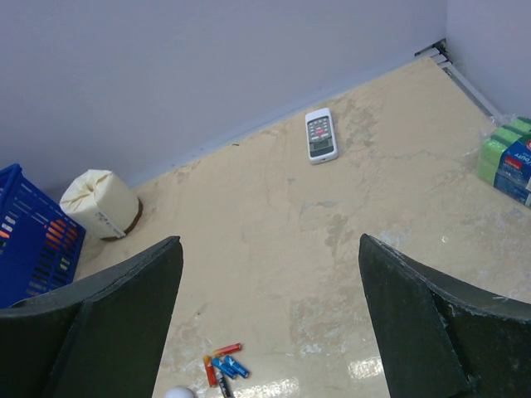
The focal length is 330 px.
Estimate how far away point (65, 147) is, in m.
0.736
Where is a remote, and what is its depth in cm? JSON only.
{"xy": [319, 133], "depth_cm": 63.0}
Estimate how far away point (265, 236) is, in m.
0.568
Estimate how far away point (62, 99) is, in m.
0.650
